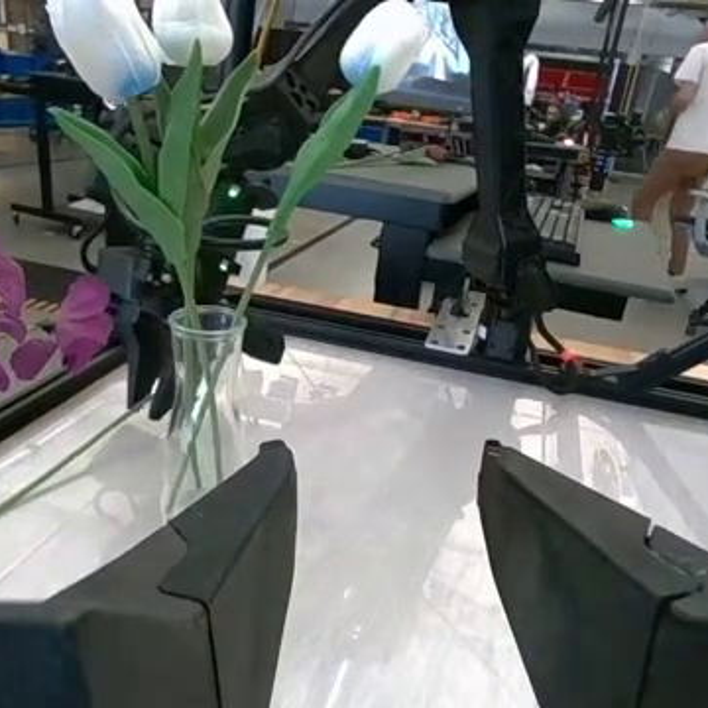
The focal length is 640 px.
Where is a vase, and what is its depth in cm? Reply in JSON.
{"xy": [207, 327], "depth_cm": 39.5}
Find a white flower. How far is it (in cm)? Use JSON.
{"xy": [103, 32], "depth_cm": 23.6}
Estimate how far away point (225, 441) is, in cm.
41.0
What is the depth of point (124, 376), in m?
0.611
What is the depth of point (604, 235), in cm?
117.6
